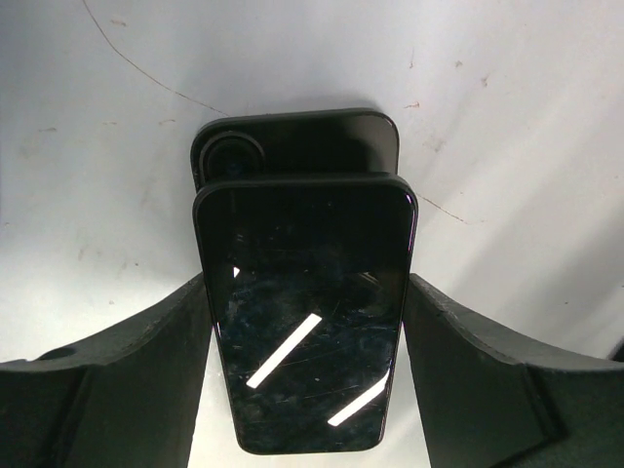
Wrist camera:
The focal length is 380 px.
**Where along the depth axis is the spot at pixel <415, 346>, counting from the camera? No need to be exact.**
13 centimetres

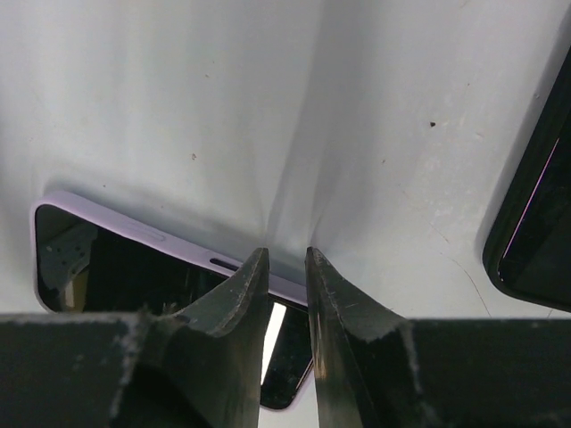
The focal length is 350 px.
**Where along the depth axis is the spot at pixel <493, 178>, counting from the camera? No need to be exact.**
13 centimetres

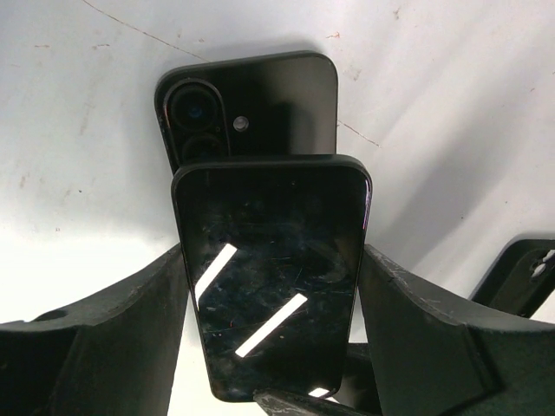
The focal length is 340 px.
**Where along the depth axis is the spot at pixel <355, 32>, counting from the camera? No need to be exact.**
13 centimetres

